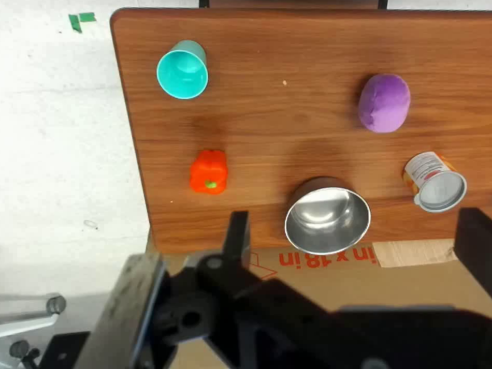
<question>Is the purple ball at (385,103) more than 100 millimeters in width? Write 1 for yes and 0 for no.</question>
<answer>0</answer>
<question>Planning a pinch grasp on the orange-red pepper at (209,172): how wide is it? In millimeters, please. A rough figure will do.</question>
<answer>46</answer>
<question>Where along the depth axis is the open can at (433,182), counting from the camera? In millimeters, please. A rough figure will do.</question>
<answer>515</answer>
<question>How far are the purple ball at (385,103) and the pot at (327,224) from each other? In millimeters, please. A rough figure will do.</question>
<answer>244</answer>
